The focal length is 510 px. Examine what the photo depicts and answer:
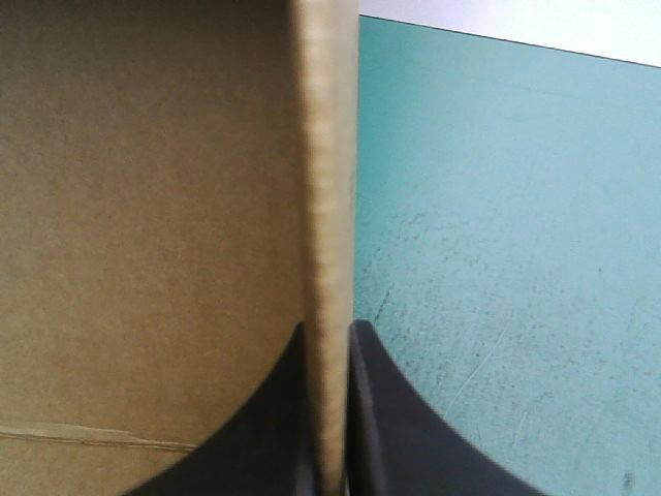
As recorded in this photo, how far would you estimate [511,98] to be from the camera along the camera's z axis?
48.1 centimetres

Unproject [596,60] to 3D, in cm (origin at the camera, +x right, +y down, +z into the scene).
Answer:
(25.3, -15.5, 48.8)

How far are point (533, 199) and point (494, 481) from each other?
1.323ft

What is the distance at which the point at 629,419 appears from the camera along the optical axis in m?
0.35

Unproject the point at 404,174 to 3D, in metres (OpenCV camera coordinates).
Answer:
(0.068, -0.045, 0.460)

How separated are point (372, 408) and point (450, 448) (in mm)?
15

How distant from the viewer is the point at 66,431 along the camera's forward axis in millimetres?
209

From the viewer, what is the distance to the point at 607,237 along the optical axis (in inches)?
16.15

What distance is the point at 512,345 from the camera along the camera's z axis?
383 mm

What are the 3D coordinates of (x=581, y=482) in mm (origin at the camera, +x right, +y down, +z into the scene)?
(167, 171, 340)

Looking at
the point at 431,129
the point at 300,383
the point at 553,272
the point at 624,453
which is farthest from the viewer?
the point at 431,129

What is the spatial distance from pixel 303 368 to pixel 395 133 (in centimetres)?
40.7

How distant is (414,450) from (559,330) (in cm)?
35.5

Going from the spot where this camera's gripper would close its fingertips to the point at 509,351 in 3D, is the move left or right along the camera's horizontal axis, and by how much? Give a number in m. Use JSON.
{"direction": "right", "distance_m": 0.132}

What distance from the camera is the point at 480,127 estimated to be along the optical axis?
0.47m

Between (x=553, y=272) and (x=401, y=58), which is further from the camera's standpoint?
(x=401, y=58)

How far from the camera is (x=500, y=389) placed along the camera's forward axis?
371 mm

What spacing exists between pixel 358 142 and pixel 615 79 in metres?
0.24

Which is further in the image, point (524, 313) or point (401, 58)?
point (401, 58)

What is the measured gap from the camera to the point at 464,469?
0.215 ft

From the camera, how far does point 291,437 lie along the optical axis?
7.3cm

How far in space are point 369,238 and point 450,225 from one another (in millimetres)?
70

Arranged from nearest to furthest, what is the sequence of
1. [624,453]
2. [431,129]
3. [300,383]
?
[300,383] → [624,453] → [431,129]

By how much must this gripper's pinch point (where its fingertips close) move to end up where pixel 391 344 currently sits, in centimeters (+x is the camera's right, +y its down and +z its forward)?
(4.7, 6.1, 27.2)

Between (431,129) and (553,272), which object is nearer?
(553,272)

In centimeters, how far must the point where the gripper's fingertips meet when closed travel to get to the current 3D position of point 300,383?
3.4

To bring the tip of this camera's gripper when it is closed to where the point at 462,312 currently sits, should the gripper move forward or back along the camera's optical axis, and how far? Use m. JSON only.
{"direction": "forward", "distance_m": 0.276}
